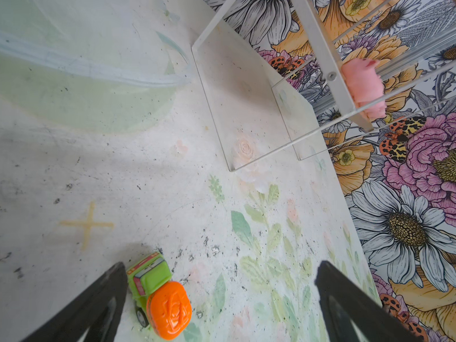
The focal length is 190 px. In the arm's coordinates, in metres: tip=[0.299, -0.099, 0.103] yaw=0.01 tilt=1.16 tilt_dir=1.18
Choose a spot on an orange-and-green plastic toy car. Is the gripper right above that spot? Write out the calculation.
Orange-and-green plastic toy car: at (164, 308)
Going straight down, the gripper lands at: (160, 279)
Offset right in the picture ≈ 0.004 m
Offset up in the picture ≈ -0.015 m
Picture right, in the arm's axes = (cos(yaw), sin(yaw)) = (cos(0.01), sin(0.01)) = (1.000, 0.010)
Picture up, in the arm's axes = (-sin(yaw), cos(yaw)) = (-0.010, 1.000)
Move = offset right * picture right + offset up * picture up = 0.004 * (1.000, 0.010) + (-0.015) * (-0.010, 1.000) = (0.004, -0.015) m
New position = tip + move = (0.299, -0.099) + (0.004, -0.015) = (0.303, -0.114) m
Distance to move = sqrt(0.004^2 + (-0.015)^2) = 0.016 m
Lined up (within 0.02 m)? 0.016 < 0.02, so yes
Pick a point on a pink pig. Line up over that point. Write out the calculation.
Pink pig: at (364, 82)
Going straight down, the gripper lands at: (160, 279)
Offset right in the picture ≈ 0.118 m
Offset up in the picture ≈ 0.160 m
Picture right, in the arm's axes = (cos(yaw), sin(yaw)) = (cos(0.01), sin(0.01)) = (1.000, 0.010)
Picture up, in the arm's axes = (-sin(yaw), cos(yaw)) = (-0.010, 1.000)
Move = offset right * picture right + offset up * picture up = 0.118 * (1.000, 0.010) + 0.160 * (-0.010, 1.000) = (0.116, 0.161) m
New position = tip + move = (0.299, -0.099) + (0.116, 0.161) = (0.415, 0.062) m
Distance to move = sqrt(0.116^2 + 0.161^2) = 0.198 m
Lined up before the move (within 0.02 m)? 0.198 >= 0.02, so no
